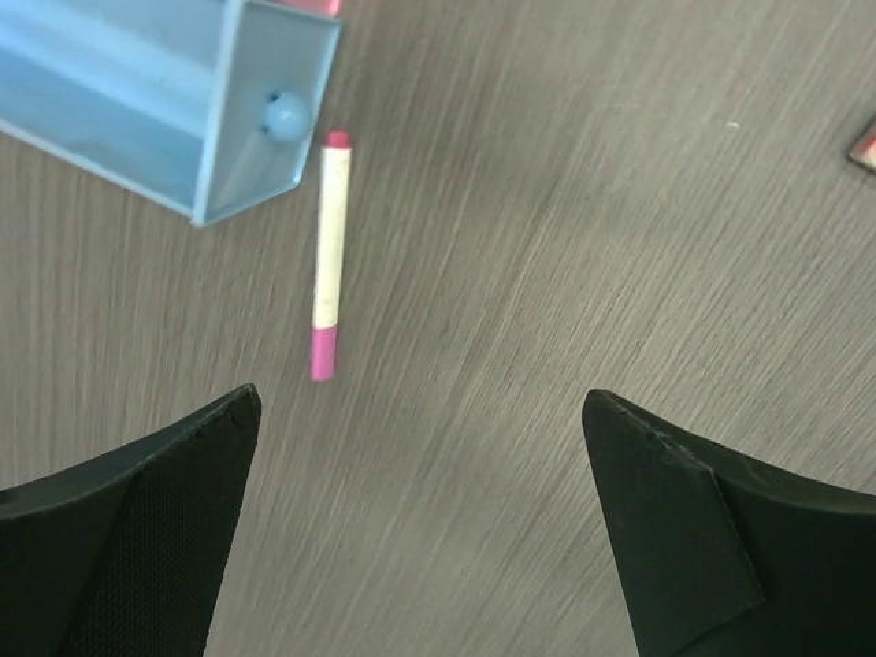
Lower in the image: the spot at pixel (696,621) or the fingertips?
The spot at pixel (696,621)
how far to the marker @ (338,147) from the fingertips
Approximately 0.137 meters
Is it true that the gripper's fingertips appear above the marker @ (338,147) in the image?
No
